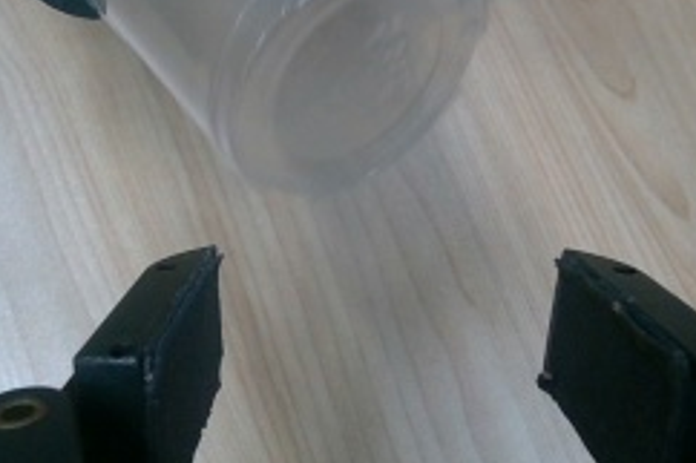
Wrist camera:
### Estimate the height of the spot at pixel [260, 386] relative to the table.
0.0 inches.

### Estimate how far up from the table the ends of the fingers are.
3.8 inches.

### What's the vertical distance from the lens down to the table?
8.0 inches.

